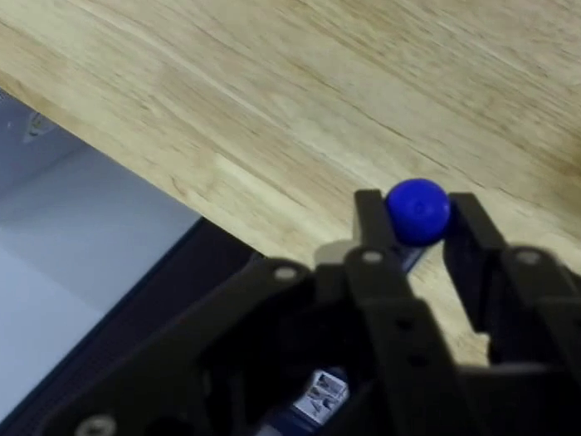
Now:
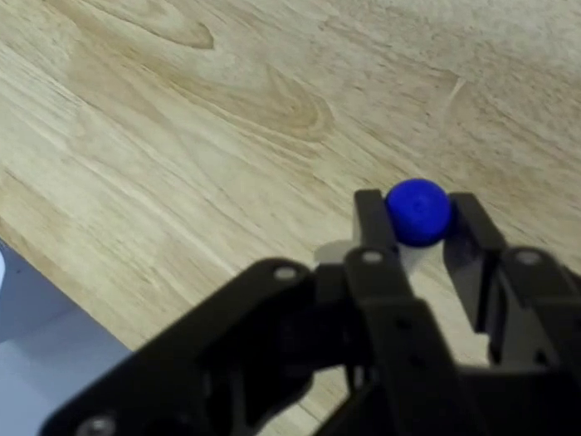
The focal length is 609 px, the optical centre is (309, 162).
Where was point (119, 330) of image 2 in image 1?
[122, 155]
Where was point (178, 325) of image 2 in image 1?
on the gripper
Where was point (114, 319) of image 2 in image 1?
[117, 147]
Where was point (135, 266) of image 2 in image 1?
[134, 95]
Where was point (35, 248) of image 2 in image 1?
[32, 91]
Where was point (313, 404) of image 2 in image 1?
[298, 193]
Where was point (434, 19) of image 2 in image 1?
out of view
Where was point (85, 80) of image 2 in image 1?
out of view
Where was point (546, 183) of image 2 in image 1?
out of view
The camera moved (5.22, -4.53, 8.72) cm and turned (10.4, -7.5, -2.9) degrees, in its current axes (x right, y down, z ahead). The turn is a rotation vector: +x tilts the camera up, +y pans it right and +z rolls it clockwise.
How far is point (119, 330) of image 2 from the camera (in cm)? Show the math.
Match in image 1: (122, 155)
Lens distortion: small
Corrected for the turn = (122, 155) rotated by (-10.4, 7.5, 2.9) degrees = (202, 258)
Shift in x = 202 - 119 = 83 px
Pixels from centre = 202 - 309 = -107 px
Depth = (focal length · move right - pixels from centre · move ahead) / shift = (609 · 5.22 - (-107) · 8.72) / 83 = (3178.98 - (-933.04)) / 83 = 4112.02 / 83 = 49.5 cm
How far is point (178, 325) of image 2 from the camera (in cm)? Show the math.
Match in image 1: it moves with the camera, so can't triangulate
Depth ≈ 10.3 cm
